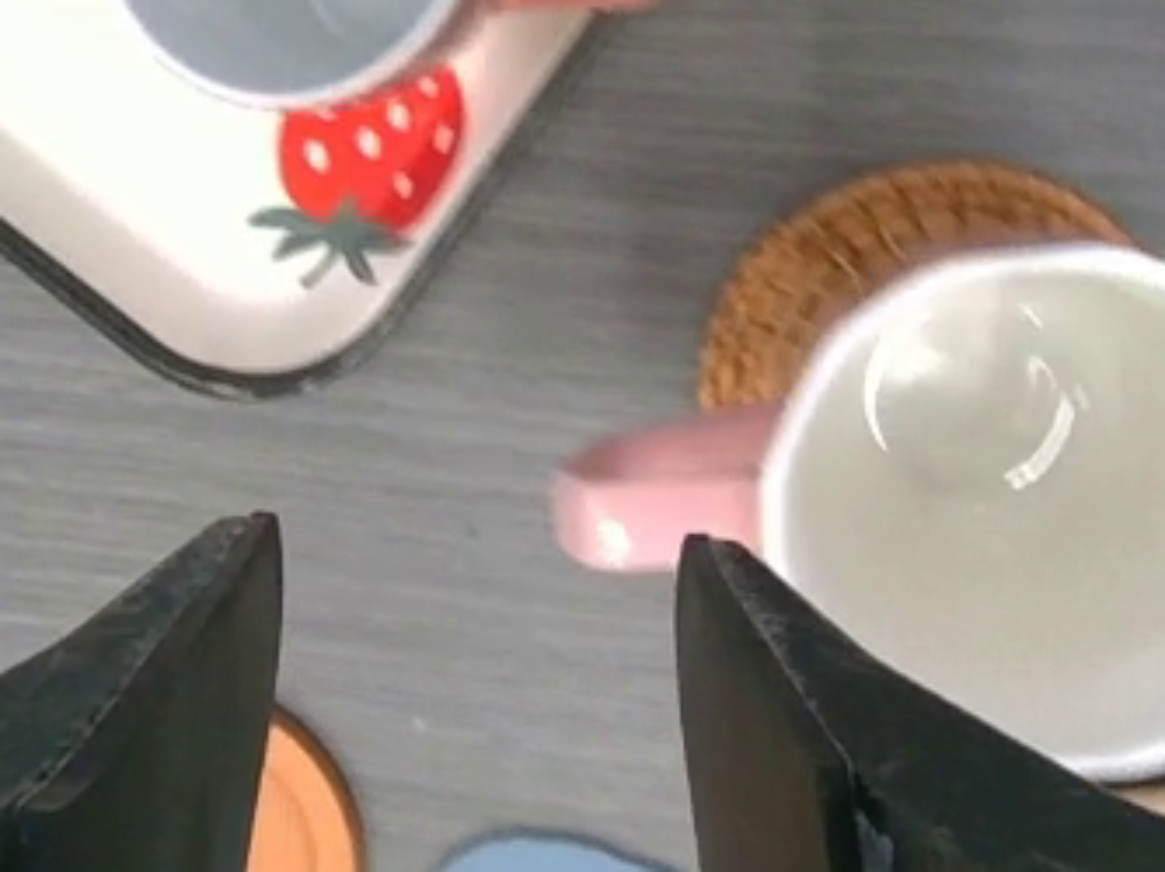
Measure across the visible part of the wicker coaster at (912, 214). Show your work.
True size ~ 8.3 cm
Edges: (705, 339), (1059, 182)
Apparent size = sqrt((1059 - 705)**2 + (339 - 182)**2) = 387 px
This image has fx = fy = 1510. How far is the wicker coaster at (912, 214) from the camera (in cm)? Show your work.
Distance from the camera = focal length * true size / apparent size = 1510 * 8.3 / 387 = 32.4 cm
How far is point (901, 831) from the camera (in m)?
0.075
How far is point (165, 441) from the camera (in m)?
0.372
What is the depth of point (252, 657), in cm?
13.7
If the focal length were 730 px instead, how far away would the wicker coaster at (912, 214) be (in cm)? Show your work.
Distance from the camera = focal length * true size / apparent size = 730 * 8.3 / 387 = 15.7 cm
